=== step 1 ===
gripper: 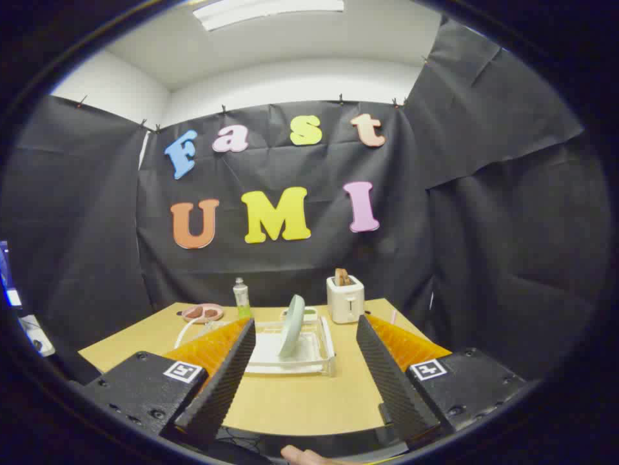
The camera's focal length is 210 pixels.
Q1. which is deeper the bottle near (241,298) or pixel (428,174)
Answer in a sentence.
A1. Pixel (428,174) is the farther one.

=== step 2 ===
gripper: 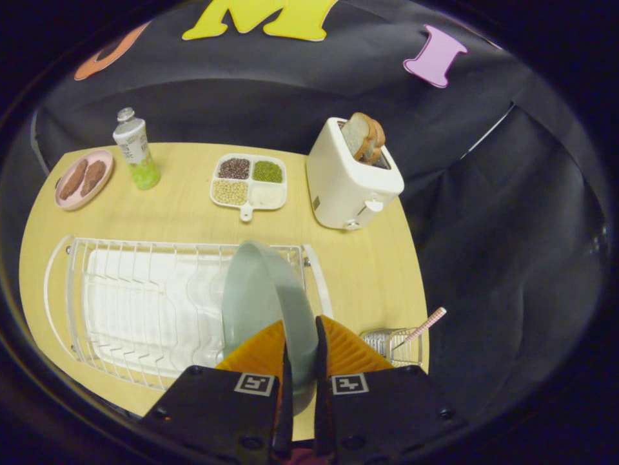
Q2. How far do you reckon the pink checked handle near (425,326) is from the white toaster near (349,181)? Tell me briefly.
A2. Somewhere around 11.1 inches.

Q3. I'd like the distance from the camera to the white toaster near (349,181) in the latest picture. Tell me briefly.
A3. 12.4 inches or so.

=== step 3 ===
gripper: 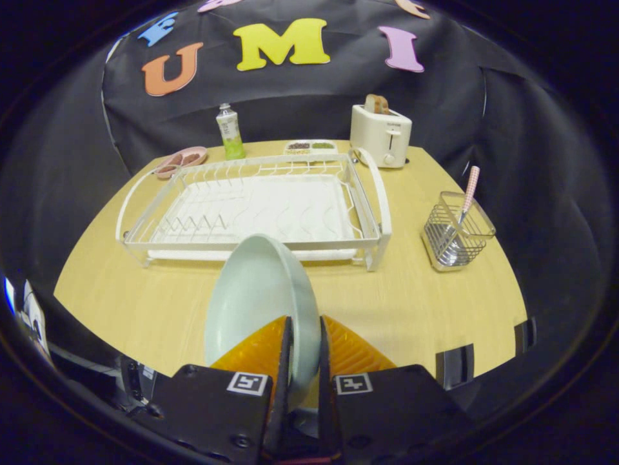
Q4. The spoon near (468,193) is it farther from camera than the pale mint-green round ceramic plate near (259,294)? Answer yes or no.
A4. Yes.

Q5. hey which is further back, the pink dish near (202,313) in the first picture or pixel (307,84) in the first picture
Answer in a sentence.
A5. I'd go with pixel (307,84) in the first picture.

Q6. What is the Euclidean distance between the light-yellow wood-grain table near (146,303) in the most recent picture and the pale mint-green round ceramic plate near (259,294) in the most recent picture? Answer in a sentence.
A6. I'd say 8.2 inches.

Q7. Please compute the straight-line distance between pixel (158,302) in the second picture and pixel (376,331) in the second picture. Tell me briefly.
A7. About 14.9 inches.

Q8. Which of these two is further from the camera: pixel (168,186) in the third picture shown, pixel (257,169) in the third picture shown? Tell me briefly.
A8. Pixel (257,169) in the third picture shown, by depth.

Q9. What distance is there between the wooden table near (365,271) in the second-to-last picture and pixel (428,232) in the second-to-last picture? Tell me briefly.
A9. Somewhere around 23.4 inches.

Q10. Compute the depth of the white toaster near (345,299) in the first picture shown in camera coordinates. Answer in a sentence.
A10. I'd say 27.5 inches.

